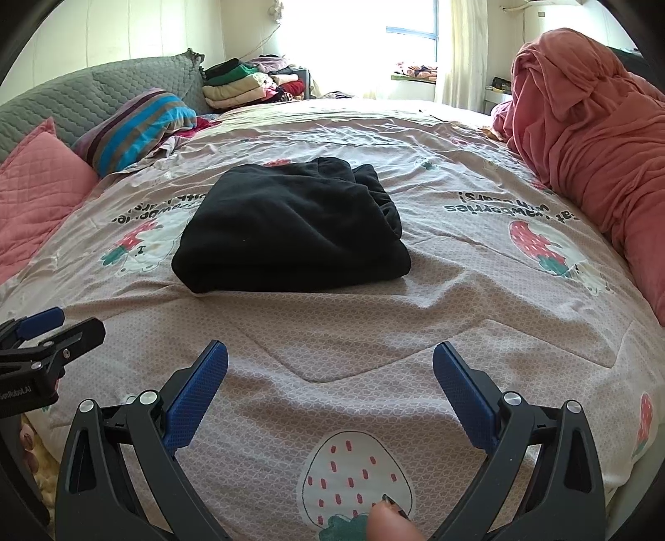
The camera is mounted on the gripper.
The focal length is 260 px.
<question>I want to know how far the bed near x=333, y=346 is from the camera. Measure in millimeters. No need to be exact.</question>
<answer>167</answer>
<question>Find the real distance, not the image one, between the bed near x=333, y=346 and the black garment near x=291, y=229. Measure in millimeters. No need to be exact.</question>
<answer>92</answer>
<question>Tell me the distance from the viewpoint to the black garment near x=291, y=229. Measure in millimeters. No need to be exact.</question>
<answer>193</answer>
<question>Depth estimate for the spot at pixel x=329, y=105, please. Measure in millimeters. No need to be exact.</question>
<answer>1160</answer>
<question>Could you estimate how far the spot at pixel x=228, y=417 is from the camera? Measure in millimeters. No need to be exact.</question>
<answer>127</answer>
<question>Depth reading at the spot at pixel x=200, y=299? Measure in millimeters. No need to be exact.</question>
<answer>206</answer>
